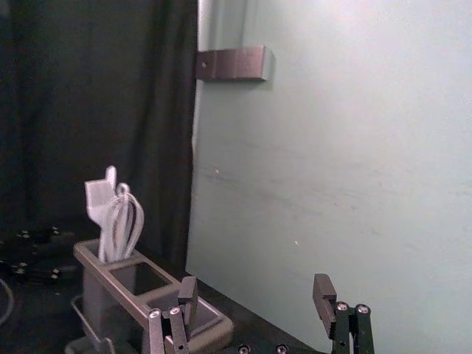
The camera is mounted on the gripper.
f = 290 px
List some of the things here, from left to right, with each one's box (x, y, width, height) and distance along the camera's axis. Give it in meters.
- grey desk organizer: [66, 240, 167, 114], 0.357 m
- white coiled cable: [103, 183, 41, 79], 0.359 m
- brown wall bracket: [196, 46, 78, 36], 0.836 m

